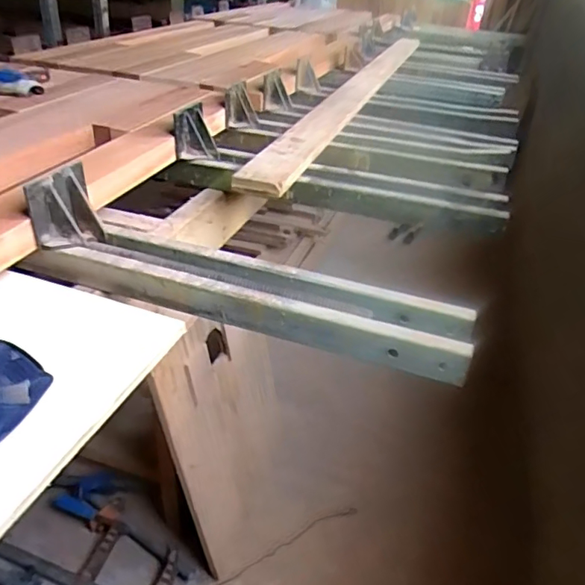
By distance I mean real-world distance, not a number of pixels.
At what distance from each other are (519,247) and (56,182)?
2.089m

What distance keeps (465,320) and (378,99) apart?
3.211 ft

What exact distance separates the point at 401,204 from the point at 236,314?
432 mm

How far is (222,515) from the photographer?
116.9 cm

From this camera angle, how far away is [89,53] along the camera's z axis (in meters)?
1.726

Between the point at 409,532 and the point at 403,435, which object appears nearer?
the point at 409,532

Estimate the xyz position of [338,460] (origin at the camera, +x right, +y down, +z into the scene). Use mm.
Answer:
(126, 463, 1464)

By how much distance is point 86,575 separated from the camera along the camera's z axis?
118.1cm

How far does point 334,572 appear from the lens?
3.999 ft

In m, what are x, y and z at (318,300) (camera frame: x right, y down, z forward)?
(0.033, 0.010, 0.672)

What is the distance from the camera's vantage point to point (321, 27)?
85.10 inches

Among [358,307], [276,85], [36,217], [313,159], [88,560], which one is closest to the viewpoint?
[358,307]

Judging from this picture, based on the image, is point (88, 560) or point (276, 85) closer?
point (88, 560)

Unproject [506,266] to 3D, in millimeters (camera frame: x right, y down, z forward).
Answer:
(1010, -125, 2514)

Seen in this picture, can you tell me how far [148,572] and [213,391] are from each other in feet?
1.412

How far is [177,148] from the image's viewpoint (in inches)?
41.03

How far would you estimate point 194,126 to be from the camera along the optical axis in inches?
42.06

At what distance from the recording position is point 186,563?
117.8cm

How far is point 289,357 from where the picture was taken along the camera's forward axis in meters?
1.700

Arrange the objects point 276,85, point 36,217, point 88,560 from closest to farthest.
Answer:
point 36,217, point 88,560, point 276,85

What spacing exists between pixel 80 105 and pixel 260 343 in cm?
74.8

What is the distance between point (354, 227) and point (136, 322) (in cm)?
178.5

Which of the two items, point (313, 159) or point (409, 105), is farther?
point (409, 105)
